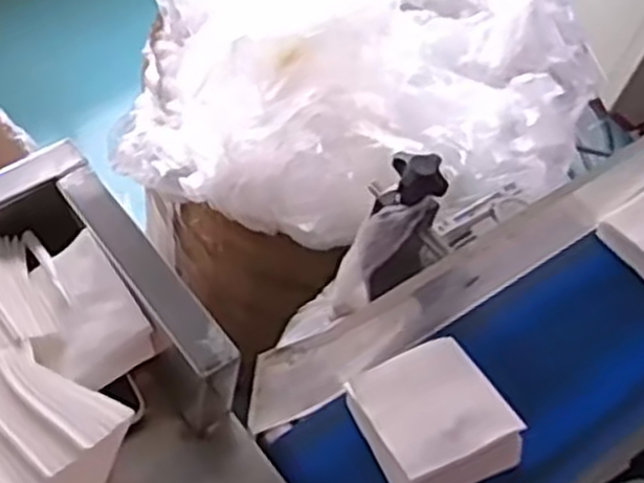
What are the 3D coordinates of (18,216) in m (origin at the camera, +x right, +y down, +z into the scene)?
(-0.232, -0.019, 0.607)

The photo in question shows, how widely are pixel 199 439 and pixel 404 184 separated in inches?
9.89

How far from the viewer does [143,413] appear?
630mm

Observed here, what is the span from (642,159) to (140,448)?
52.7 centimetres

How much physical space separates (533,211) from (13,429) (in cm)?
55.8

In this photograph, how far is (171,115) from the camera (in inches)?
44.36

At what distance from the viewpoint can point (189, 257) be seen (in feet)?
4.214

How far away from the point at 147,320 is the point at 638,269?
44.6 cm

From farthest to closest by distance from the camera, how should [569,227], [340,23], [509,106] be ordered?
[509,106] → [340,23] → [569,227]

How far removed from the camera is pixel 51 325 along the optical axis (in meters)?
0.575

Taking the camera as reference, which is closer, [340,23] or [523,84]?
[340,23]

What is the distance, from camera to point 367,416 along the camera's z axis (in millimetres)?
630

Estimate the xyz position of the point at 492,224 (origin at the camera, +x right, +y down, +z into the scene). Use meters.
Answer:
(0.172, -0.019, 0.909)

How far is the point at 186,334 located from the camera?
564mm

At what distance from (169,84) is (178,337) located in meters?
0.667

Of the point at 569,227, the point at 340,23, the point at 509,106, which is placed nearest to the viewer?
the point at 569,227

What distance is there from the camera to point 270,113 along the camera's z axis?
896mm

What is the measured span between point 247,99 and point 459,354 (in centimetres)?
38.4

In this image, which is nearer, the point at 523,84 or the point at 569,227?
the point at 569,227

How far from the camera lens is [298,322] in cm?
91.5

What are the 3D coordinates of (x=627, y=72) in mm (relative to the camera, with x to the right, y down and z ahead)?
(729, -416, 2152)

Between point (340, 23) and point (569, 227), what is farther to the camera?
point (340, 23)

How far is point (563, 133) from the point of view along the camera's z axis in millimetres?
1078
